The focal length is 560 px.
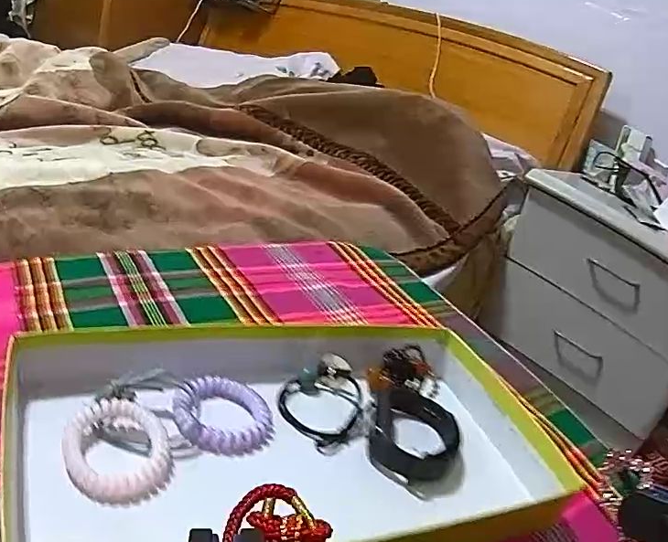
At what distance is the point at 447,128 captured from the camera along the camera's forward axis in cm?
97.2

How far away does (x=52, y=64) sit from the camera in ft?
3.92

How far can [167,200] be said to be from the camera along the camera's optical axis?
71.2 centimetres

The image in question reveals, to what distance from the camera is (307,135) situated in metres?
1.05

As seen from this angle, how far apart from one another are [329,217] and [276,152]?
0.28 meters

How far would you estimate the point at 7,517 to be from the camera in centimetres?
16.8

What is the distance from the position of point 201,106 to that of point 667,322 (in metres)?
0.97

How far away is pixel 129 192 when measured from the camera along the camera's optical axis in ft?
2.33

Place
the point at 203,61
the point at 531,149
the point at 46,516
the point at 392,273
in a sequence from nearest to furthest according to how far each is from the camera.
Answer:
1. the point at 46,516
2. the point at 392,273
3. the point at 531,149
4. the point at 203,61

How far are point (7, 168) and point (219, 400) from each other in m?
0.59

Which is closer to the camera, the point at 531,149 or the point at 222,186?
the point at 222,186

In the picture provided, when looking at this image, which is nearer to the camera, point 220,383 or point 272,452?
point 272,452

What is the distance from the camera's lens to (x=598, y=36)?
1.23 meters

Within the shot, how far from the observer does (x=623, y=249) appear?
2.803 ft

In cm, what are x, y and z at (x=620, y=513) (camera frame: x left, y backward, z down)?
(-11.8, -18.7, 8.6)

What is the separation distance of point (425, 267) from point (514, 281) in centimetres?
24.7

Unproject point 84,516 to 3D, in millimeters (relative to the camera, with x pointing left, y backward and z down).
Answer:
(105, -205, 103)

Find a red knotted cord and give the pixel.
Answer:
[280, 526]
